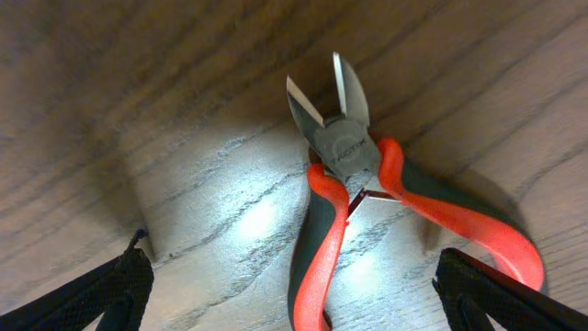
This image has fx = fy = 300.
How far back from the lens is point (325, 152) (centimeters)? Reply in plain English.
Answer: Seen from the camera, point (325, 152) lies at a depth of 7.3cm.
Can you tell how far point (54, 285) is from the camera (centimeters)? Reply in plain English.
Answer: Measured from the camera, point (54, 285) is 10.5cm away.
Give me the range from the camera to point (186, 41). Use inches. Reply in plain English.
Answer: The range from the camera to point (186, 41) is 2.8in.
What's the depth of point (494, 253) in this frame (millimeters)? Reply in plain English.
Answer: Measured from the camera, point (494, 253) is 87mm away.
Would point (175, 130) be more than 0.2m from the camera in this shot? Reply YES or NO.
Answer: NO
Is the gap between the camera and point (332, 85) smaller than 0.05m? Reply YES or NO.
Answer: NO
